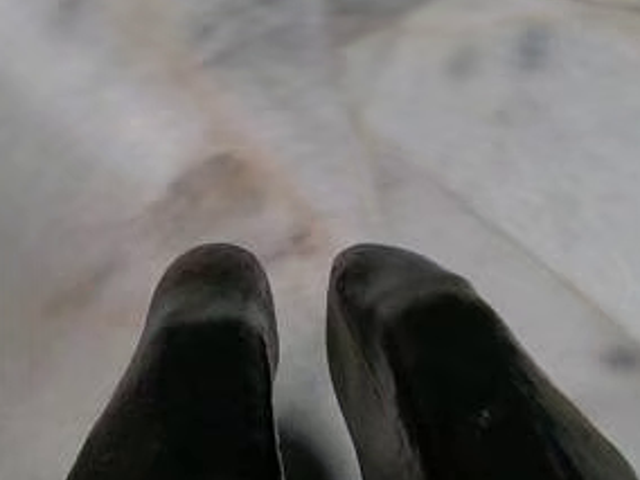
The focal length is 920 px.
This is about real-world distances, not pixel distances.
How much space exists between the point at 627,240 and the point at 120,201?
37.0 cm

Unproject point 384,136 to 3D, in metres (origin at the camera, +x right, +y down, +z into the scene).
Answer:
(0.047, -0.077, 0.687)

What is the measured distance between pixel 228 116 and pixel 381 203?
0.134 m

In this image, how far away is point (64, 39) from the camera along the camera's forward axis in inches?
27.86

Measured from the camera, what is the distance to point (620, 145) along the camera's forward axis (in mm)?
681

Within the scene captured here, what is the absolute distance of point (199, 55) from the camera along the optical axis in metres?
0.698

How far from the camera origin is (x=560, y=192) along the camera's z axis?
67.9 cm

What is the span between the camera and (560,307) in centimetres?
67.3

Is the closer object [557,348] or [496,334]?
[496,334]

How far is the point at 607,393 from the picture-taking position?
0.667 m

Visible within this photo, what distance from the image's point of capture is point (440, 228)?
68.0 cm

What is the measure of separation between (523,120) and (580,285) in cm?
12.5

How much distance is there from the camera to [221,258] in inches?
3.81

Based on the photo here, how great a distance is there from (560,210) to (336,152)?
0.165 meters

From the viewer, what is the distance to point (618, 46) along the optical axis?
687 millimetres

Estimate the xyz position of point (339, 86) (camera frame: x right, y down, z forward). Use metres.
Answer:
(0.014, -0.115, 0.691)

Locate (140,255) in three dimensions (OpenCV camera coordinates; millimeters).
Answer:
(-136, 13, 684)

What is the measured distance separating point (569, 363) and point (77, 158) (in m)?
0.393

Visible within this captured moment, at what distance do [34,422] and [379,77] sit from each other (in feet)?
1.208

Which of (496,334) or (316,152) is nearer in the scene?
(496,334)
